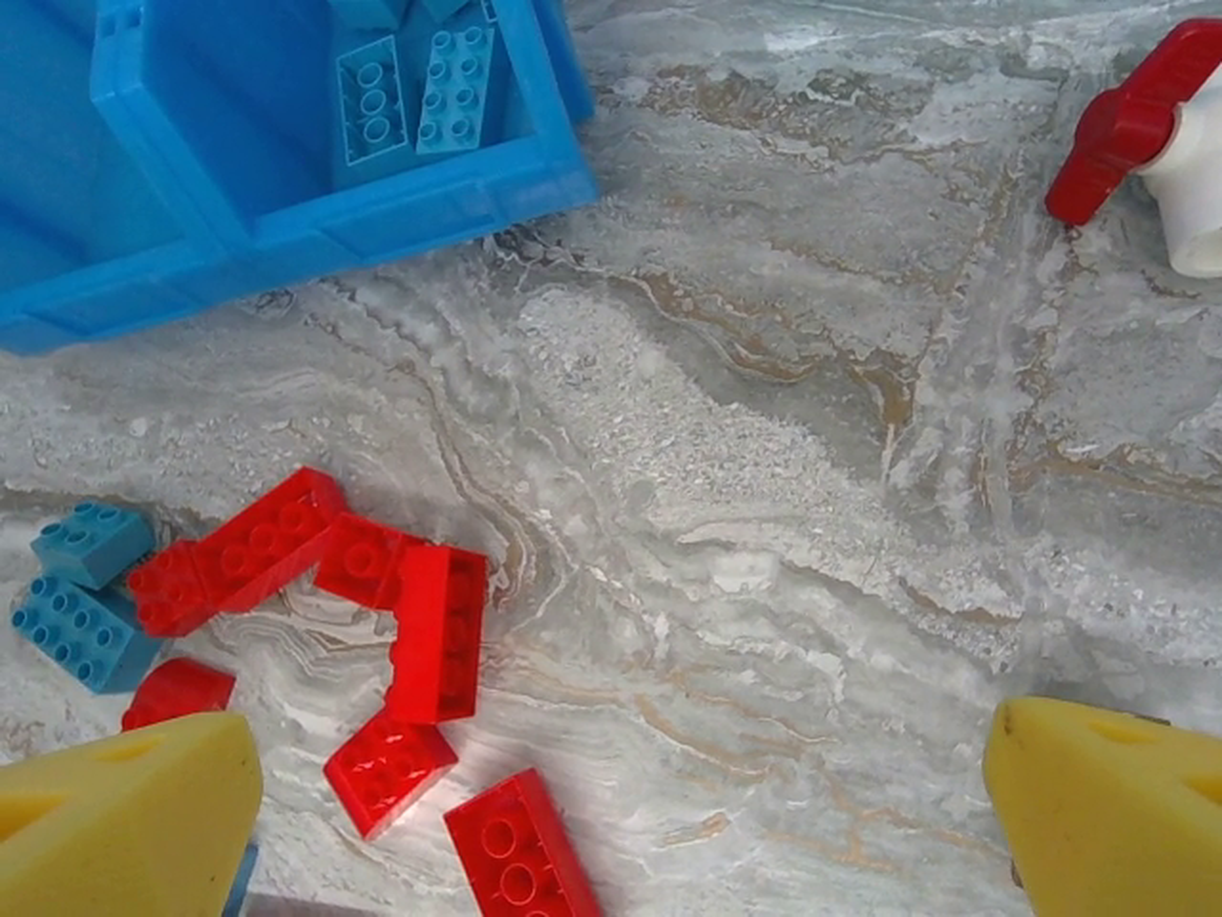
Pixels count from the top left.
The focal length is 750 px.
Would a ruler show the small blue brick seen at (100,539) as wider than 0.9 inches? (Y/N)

Y

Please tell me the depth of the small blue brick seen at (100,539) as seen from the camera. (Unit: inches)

12.9 inches from the camera.

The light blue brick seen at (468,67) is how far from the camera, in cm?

Its depth is about 33.7 centimetres.

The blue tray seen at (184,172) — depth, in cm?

That's 28.5 centimetres.

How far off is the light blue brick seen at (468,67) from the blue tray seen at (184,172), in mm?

My estimate is 131 millimetres.

